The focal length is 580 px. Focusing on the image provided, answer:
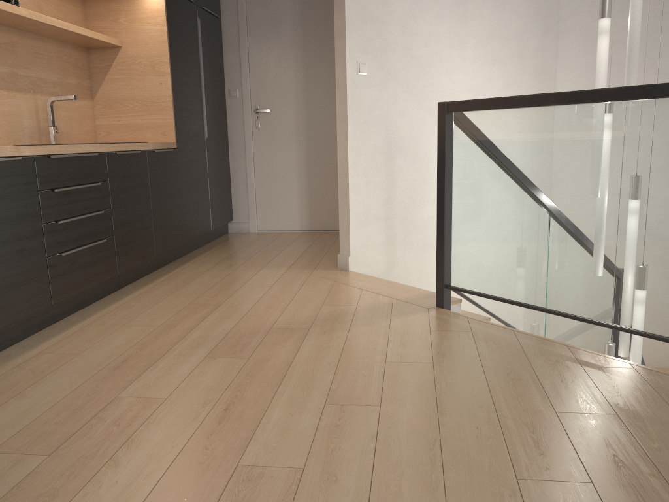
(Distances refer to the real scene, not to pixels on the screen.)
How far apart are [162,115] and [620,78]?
12.1 ft

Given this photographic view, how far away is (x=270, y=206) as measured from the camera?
212 inches

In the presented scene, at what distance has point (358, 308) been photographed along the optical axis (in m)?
2.93

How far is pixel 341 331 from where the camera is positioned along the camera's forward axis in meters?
2.58

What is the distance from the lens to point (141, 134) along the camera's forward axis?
13.6 ft

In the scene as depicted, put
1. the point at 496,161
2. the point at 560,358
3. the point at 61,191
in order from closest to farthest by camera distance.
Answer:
1. the point at 560,358
2. the point at 496,161
3. the point at 61,191

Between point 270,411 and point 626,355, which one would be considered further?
point 626,355

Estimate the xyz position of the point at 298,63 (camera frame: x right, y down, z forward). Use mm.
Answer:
(-314, -1651, 5110)

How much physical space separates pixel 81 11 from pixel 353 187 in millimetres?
2268

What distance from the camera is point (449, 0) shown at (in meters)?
3.97

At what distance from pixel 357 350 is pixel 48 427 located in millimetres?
1138

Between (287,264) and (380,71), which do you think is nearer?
(380,71)

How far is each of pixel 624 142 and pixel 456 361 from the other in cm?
101

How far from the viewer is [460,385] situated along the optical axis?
2.00m

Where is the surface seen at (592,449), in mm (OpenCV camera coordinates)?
(702, 538, 1573)

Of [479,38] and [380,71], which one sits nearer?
[380,71]

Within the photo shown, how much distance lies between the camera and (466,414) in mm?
1790

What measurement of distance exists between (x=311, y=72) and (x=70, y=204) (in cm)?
284

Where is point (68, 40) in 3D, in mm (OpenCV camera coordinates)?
(-1725, -1364, 3763)

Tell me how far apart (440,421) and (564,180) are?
3.74ft

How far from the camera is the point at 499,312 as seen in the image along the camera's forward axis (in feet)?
10.5

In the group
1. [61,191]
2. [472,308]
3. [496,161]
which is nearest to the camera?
[496,161]

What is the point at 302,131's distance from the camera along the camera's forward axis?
5.22 m
